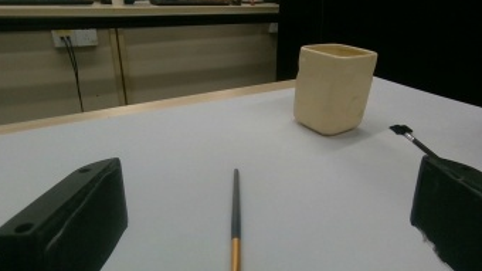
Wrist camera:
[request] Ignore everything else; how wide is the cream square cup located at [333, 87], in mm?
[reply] The cream square cup located at [333, 87] has a width of 100 mm.
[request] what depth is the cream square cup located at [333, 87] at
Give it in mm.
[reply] The camera sees the cream square cup located at [333, 87] at a depth of 393 mm.
